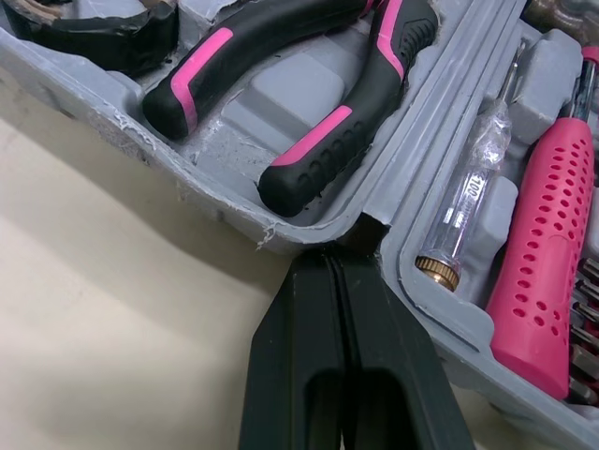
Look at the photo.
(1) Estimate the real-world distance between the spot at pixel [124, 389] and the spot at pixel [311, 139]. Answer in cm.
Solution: That's roughly 7.3 cm.
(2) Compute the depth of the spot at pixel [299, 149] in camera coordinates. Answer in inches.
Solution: It's about 3.6 in away.
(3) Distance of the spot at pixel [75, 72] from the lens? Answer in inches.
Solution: The spot at pixel [75, 72] sits about 3.3 in away.
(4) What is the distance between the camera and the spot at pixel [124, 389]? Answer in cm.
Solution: Close to 8.3 cm.
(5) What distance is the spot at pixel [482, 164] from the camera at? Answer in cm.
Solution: About 11.5 cm from the camera.
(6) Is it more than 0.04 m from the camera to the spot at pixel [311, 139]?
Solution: Yep.
